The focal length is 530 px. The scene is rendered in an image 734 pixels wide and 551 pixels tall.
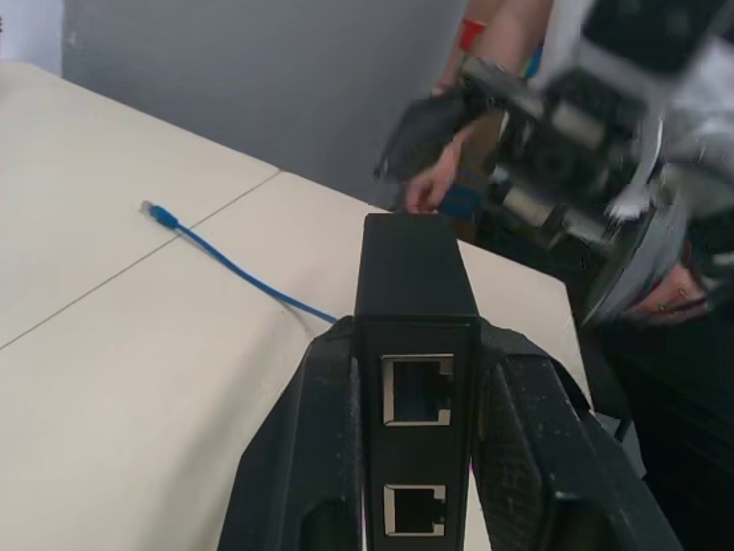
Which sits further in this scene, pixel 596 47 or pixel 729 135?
pixel 729 135

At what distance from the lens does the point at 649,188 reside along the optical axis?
0.201m

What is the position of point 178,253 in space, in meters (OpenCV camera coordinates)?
(-0.177, -0.021, 0.493)

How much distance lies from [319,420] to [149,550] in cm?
25.2

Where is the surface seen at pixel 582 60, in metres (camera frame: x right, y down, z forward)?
(0.082, -0.082, 0.199)

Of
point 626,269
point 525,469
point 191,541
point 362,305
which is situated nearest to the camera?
point 525,469

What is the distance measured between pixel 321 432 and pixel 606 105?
7.19 inches

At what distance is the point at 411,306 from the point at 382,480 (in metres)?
0.030

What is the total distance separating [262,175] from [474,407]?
0.699 metres

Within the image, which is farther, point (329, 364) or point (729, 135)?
point (729, 135)

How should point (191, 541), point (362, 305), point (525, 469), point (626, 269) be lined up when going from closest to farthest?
point (525, 469), point (362, 305), point (626, 269), point (191, 541)

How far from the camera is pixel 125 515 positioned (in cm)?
27.1

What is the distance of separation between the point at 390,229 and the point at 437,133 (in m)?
0.110

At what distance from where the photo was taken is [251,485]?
0.207ft

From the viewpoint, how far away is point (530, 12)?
83.6 cm

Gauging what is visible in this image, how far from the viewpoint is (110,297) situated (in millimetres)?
414

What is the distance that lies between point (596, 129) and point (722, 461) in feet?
2.551

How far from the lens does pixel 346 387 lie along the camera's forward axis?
0.239 feet

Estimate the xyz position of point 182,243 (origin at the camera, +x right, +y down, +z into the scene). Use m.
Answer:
(-0.179, -0.032, 0.507)

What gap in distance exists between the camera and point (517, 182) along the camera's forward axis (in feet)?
0.702

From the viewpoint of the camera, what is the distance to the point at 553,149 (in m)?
0.206

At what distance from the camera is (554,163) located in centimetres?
20.7
